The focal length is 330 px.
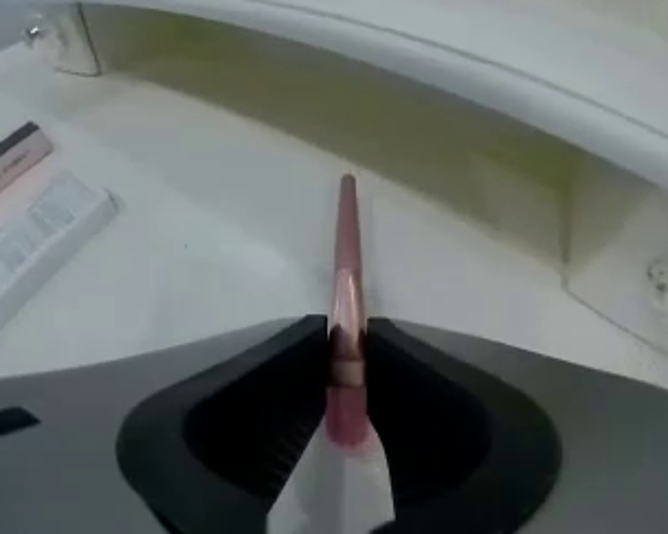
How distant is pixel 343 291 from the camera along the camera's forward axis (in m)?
0.128

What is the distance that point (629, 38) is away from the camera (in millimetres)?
93

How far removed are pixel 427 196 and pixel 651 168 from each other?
4.36 inches

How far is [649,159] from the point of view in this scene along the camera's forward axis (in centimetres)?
5.8

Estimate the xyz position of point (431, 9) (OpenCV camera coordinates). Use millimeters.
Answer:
(37, -93, 94)

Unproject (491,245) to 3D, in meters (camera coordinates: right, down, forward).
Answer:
(0.074, -0.007, 0.149)

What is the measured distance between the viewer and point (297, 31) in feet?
0.306

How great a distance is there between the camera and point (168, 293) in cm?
13.8

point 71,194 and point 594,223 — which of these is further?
point 71,194

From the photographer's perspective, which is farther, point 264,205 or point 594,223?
point 264,205

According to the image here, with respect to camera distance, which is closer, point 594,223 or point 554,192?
point 594,223

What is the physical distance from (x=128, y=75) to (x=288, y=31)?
0.233m

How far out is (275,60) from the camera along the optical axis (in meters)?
0.236

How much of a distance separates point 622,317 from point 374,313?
0.104 meters

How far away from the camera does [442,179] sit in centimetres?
17.1

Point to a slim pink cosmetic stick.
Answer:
[343, 238]

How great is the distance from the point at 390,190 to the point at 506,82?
3.94 inches

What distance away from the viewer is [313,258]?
148mm
